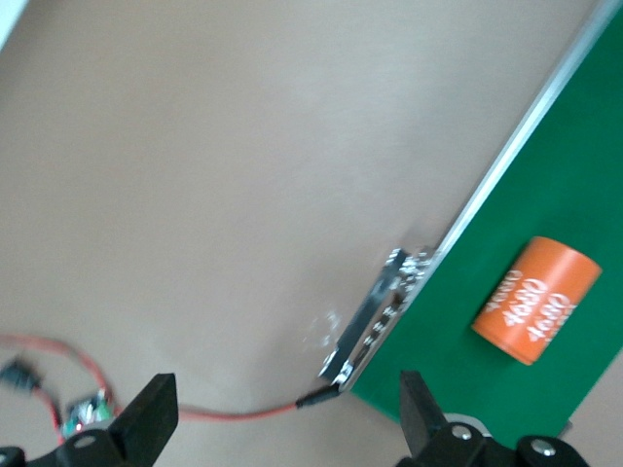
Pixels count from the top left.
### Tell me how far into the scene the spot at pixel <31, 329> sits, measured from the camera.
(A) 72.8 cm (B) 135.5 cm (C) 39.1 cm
C

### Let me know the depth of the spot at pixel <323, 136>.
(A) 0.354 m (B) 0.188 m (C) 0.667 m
A

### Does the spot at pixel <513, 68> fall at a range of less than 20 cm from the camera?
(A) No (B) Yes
A

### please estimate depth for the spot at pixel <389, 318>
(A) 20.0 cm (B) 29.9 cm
B

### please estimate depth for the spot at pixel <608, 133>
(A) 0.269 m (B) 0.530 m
A

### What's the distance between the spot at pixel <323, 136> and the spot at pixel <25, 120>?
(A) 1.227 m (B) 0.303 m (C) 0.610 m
B

